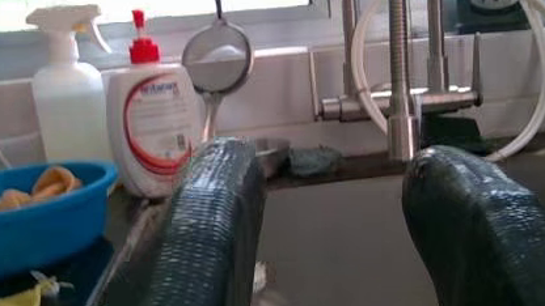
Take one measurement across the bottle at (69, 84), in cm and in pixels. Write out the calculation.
True span ≈ 6.8 cm
Edges: (31, 87), (101, 82)
Apparent span = sqrt((101 - 31)^2 + (87 - 82)^2) = 70 px
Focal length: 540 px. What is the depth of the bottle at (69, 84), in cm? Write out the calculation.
Distance from the camera = focal length * true span / apparent span = 540 * 6.8 / 70 = 52.5 cm
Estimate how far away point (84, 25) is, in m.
0.54
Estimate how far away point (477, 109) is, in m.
0.62
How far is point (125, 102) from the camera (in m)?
0.52
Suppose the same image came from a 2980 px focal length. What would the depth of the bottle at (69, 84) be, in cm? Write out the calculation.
Distance from the camera = focal length * true span / apparent span = 2980 * 6.8 / 70 = 289.5 cm
